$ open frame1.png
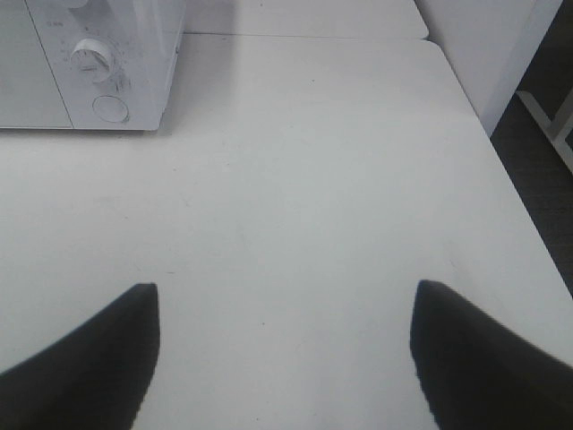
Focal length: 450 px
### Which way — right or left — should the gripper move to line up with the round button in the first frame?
Left

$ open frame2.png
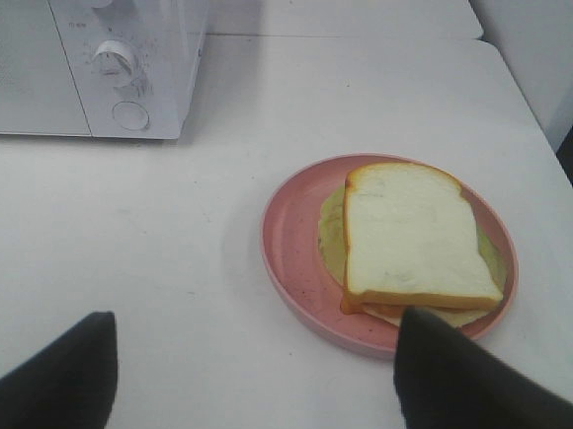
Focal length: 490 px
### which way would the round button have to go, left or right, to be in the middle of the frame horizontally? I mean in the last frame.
Right

